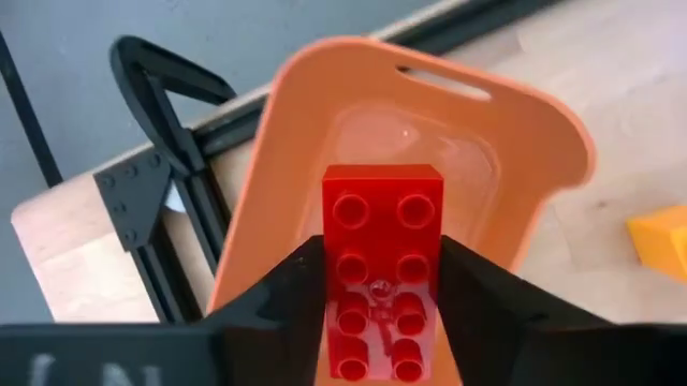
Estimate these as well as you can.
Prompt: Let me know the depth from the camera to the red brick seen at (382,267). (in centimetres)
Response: 9.4 cm

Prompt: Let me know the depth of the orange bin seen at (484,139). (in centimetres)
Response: 20.9 cm

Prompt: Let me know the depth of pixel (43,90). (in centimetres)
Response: 103.1 cm

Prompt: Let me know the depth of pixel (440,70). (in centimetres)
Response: 15.2 cm

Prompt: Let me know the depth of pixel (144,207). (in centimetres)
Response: 23.4 cm

